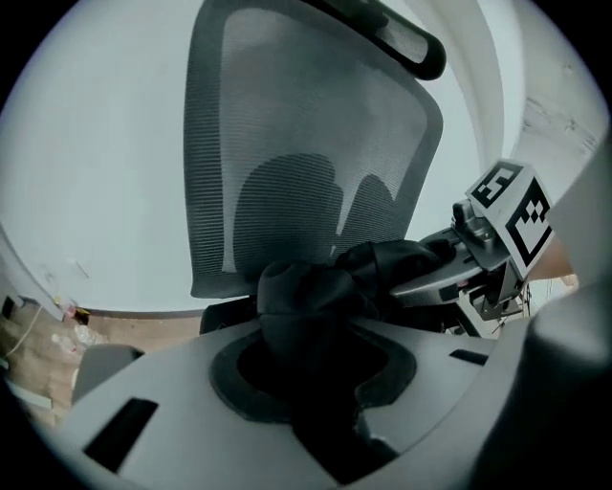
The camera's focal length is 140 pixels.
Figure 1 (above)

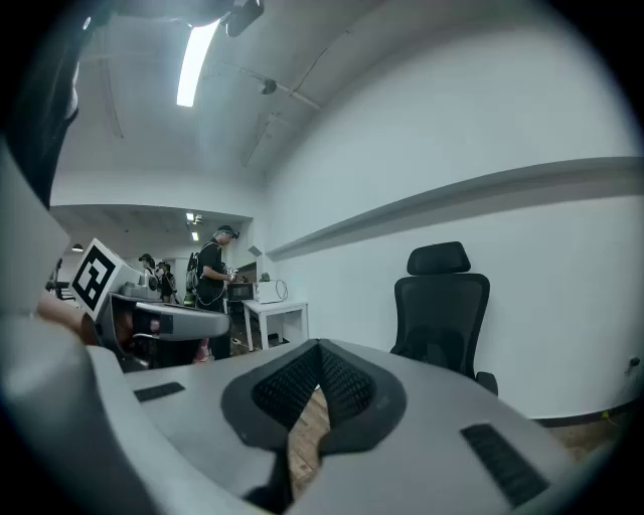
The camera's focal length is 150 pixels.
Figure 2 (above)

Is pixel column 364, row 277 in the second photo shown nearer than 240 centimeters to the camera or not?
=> yep
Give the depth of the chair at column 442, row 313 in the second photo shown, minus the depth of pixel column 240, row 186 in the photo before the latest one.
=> 46.5 centimeters
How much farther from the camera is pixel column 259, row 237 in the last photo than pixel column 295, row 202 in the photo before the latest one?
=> 200.9 centimeters
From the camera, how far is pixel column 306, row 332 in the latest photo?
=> 158.4 centimeters
